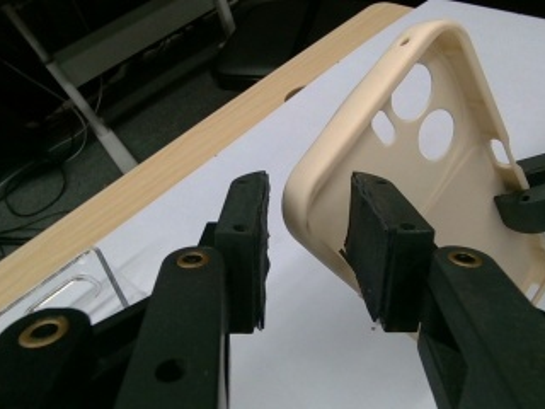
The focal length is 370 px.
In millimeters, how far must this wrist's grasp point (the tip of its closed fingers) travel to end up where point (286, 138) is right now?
308

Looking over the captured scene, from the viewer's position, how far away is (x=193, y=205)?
1.257ft

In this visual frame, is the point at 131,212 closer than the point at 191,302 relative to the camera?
No

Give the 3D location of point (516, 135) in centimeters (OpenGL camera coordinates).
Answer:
(23.0, 6.5, -33.7)

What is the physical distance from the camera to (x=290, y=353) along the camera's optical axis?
0.27 meters

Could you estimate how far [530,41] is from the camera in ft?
1.35

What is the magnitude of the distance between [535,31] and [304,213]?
1.604 ft

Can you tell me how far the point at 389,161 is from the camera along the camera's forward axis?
0.388 feet

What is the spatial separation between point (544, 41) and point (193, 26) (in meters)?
1.99

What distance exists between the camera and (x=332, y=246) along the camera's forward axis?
0.334ft

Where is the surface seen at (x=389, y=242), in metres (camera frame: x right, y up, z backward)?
(0.024, -0.008, -0.074)

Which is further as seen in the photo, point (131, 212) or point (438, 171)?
point (131, 212)

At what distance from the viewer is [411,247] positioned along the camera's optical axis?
74 mm

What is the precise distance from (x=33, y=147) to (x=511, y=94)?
1693 millimetres

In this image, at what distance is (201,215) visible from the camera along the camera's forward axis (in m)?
0.37

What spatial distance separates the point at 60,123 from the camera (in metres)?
1.76

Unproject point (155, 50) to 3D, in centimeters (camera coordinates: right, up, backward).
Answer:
(-62.2, 82.5, -198.4)

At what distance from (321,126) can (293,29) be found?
2.253ft

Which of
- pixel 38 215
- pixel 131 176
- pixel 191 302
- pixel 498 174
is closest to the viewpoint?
pixel 191 302

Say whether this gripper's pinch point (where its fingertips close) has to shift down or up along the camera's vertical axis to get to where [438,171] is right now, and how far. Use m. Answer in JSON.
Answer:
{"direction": "up", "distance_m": 0.019}

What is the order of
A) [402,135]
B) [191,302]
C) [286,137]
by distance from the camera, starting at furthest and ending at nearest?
[286,137], [402,135], [191,302]

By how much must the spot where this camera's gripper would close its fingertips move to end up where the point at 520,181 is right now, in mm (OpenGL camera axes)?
(90, 16, -39)

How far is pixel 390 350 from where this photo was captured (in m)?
0.25

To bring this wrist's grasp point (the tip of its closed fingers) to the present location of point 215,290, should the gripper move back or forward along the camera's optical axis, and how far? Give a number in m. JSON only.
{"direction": "back", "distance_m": 0.048}

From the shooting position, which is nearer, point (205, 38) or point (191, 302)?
point (191, 302)

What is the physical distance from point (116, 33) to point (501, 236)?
163.1cm

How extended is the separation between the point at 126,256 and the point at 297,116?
238 millimetres
